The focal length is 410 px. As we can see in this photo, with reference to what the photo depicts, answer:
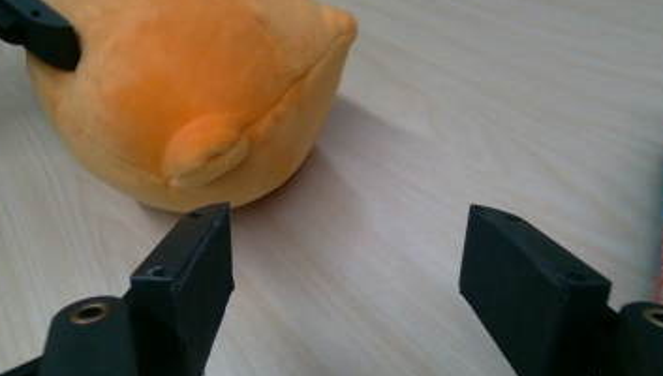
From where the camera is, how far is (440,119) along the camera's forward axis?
238 millimetres

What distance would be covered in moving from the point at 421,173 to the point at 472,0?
19.1cm

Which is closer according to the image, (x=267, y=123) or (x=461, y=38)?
(x=267, y=123)

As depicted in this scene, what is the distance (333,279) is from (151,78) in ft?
0.351

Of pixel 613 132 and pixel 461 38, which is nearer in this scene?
pixel 613 132

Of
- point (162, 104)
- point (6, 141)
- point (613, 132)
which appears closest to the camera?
point (162, 104)

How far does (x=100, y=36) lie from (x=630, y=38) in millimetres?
306

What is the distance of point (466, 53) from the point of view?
28.0 cm

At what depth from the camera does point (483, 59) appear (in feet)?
0.897

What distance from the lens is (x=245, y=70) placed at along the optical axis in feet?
0.494

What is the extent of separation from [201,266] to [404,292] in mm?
110

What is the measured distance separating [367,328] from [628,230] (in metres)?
0.119

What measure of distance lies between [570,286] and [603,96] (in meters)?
0.218

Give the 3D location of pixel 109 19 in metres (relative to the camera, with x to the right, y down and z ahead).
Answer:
(-0.085, -0.065, 0.153)

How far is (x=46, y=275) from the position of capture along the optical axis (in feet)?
0.614

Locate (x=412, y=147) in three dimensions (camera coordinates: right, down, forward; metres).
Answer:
(0.043, -0.022, 0.224)

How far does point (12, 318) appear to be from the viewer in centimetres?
17.3

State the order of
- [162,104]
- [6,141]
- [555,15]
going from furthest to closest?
[555,15] > [6,141] > [162,104]

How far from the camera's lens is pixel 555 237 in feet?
0.589

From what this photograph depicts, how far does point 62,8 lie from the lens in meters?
0.162

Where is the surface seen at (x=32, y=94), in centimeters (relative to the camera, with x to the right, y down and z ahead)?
(-22.7, -7.1, 29.8)

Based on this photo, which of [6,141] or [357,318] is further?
[6,141]

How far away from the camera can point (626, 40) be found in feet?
0.896
